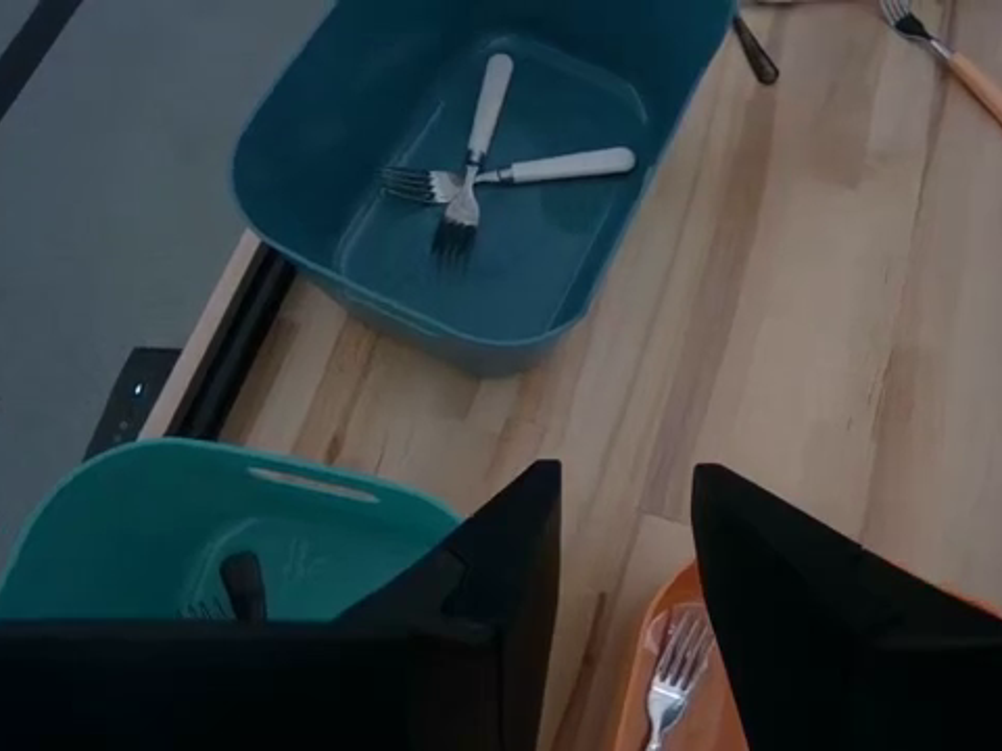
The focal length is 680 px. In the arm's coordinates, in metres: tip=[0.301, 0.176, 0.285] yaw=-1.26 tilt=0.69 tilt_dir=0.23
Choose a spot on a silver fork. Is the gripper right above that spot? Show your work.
Silver fork: at (683, 660)
Going straight down, the gripper lands at: (565, 588)
Error right in the image ≈ 0.067 m
Error up in the image ≈ -0.039 m
Image right, in the arm's axes = (cos(yaw), sin(yaw)) = (cos(-1.26), sin(-1.26)) = (0.306, -0.952)
Image up, in the arm's axes = (-sin(yaw), cos(yaw)) = (0.952, 0.306)
Move = error right × image right + error up × image up = 0.067 × (0.306, -0.952) + (-0.039) × (0.952, 0.306) = (-0.017, -0.076) m
Goal = tip + move = (0.301, 0.176) + (-0.017, -0.076) = (0.284, 0.100) m
Length of the move = √((-0.017)² + (-0.076)²) = 0.078 m
Lined up (within 0.02 m)? 0.078 ≥ 0.02, so no
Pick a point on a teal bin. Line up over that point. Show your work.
Teal bin: at (172, 503)
Going straight down, the gripper lands at: (565, 588)
Error right in the image ≈ -0.191 m
Error up in the image ≈ 0.034 m
Image right, in the arm's axes = (cos(yaw), sin(yaw)) = (cos(-1.26), sin(-1.26)) = (0.306, -0.952)
Image up, in the arm's axes = (-sin(yaw), cos(yaw)) = (0.952, 0.306)
Move = error right × image right + error up × image up = -0.191 × (0.306, -0.952) + 0.034 × (0.952, 0.306) = (-0.026, 0.192) m
Goal = tip + move = (0.301, 0.176) + (-0.026, 0.192) = (0.275, 0.368) m
Length of the move = √((-0.026)² + 0.192²) = 0.194 m
Lined up already (within 0.02 m)? 0.194 ≥ 0.02, so no
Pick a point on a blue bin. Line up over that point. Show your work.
Blue bin: at (372, 101)
Going straight down, the gripper lands at: (565, 588)
Error right in the image ≈ -0.127 m
Error up in the image ≈ 0.291 m
Image right, in the arm's axes = (cos(yaw), sin(yaw)) = (cos(-1.26), sin(-1.26)) = (0.306, -0.952)
Image up, in the arm's axes = (-sin(yaw), cos(yaw)) = (0.952, 0.306)
Move = error right × image right + error up × image up = -0.127 × (0.306, -0.952) + 0.291 × (0.952, 0.306) = (0.238, 0.210) m
Goal = tip + move = (0.301, 0.176) + (0.238, 0.210) = (0.539, 0.386) m
Length of the move = √(0.238² + 0.210²) = 0.317 m
Lined up already (within 0.02 m)? 0.317 ≥ 0.02, so no
